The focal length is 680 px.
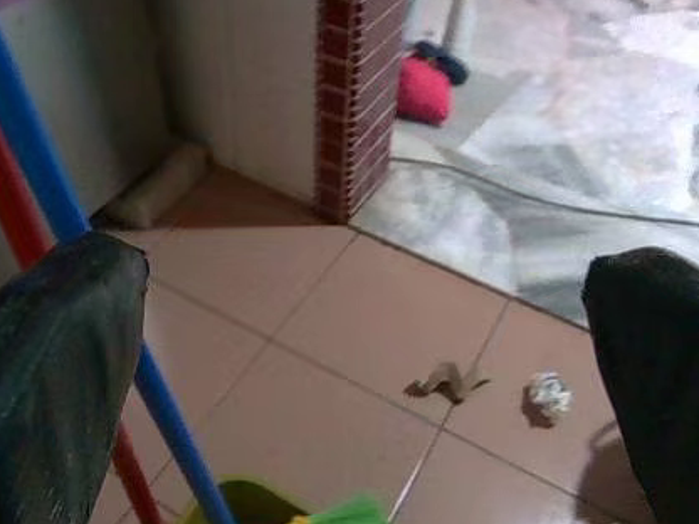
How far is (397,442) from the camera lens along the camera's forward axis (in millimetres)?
937

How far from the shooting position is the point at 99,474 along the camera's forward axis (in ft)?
0.28

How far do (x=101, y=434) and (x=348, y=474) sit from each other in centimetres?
86.1

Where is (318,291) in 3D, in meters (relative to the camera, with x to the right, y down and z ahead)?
(-0.052, 0.047, 1.108)

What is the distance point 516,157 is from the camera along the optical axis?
1358 millimetres

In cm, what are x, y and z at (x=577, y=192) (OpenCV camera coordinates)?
(42.9, -13.3, 129.4)

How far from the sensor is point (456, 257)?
1.17m

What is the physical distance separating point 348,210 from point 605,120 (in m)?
0.64

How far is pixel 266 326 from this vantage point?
1.06 metres

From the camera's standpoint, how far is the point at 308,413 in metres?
0.96

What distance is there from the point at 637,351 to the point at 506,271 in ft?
3.56

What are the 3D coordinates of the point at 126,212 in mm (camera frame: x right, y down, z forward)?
(-389, -87, 1165)

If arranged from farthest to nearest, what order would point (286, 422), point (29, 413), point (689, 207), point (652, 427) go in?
point (689, 207) > point (286, 422) > point (652, 427) > point (29, 413)

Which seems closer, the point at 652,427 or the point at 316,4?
the point at 652,427

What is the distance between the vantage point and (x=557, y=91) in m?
1.52

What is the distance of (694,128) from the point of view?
4.734 feet

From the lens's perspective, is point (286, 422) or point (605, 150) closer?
point (286, 422)

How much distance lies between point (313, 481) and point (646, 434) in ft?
2.81

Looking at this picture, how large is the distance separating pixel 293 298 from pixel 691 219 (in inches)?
29.25

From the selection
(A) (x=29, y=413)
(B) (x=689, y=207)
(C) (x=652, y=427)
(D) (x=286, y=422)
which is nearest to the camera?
(A) (x=29, y=413)

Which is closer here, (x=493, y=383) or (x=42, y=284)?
(x=42, y=284)

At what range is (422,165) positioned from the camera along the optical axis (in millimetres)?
1332

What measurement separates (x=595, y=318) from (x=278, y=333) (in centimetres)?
96.4
